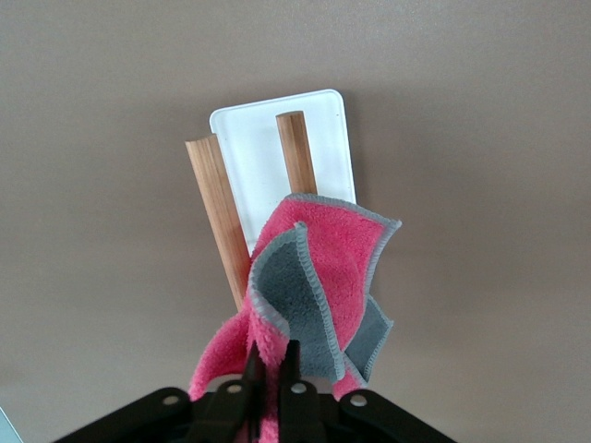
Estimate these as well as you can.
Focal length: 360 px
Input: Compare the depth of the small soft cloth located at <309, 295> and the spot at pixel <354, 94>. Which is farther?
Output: spot at pixel <354, 94>
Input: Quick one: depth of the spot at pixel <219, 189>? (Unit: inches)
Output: 6.7
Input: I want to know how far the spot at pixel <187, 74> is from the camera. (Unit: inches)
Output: 10.8
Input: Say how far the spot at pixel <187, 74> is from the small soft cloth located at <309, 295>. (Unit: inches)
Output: 8.0
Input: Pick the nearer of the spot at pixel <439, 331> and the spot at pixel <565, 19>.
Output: spot at pixel <565, 19>
